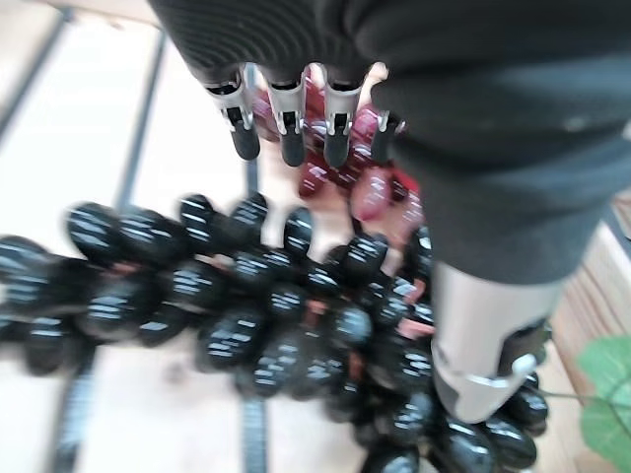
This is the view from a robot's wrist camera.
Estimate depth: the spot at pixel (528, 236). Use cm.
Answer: That's 5.7 centimeters.
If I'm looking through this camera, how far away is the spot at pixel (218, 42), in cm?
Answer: Roughly 7.4 centimeters.
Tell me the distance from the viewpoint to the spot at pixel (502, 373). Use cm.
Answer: Maybe 8.4 centimeters.
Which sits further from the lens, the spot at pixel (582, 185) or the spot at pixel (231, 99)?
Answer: The spot at pixel (231, 99), by depth.
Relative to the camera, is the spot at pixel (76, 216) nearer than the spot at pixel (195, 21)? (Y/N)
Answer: N
